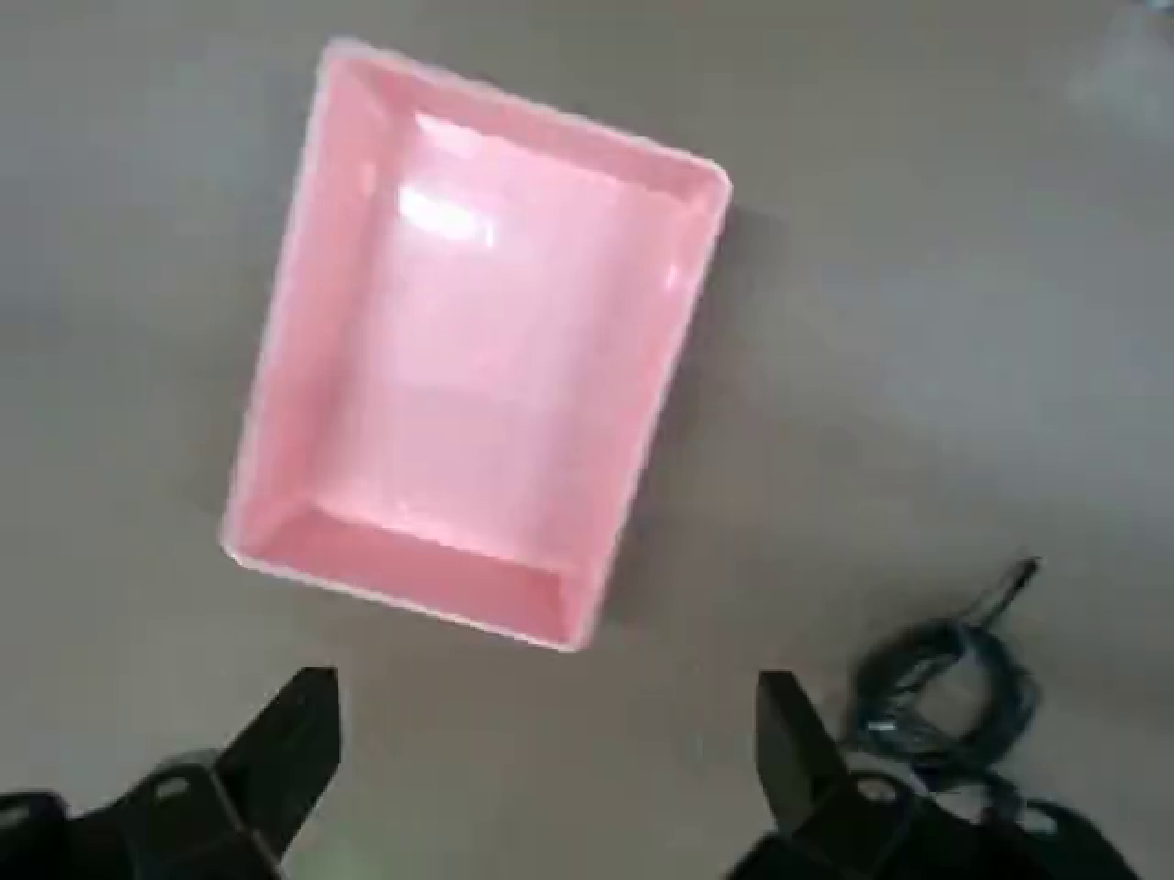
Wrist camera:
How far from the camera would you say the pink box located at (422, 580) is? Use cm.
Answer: ~49.3 cm
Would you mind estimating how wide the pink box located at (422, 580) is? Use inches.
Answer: ~10.1 in
